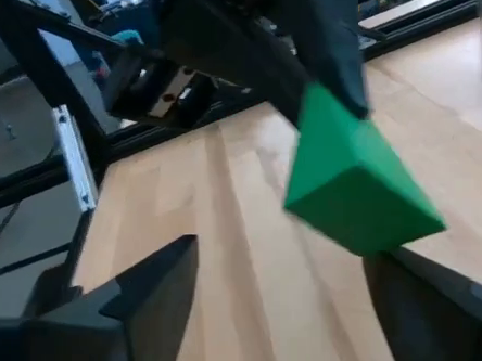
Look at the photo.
Fingertips: closer than 88 millimeters to the green block seen at 355,195? -> Yes.
